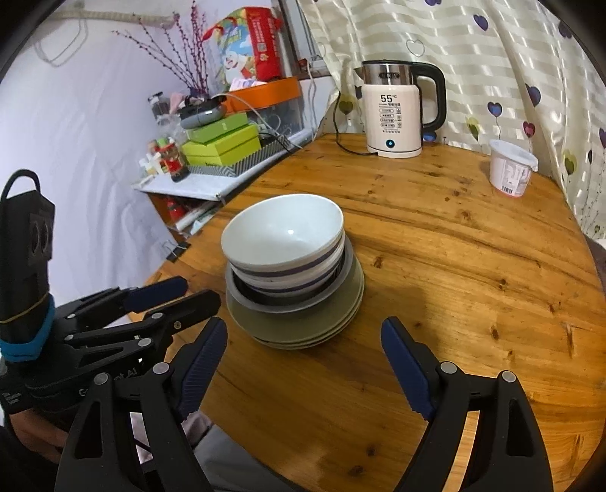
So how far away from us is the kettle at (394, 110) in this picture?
404 mm
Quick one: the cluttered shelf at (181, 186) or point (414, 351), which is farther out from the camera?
the cluttered shelf at (181, 186)
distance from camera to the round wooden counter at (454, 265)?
251 mm
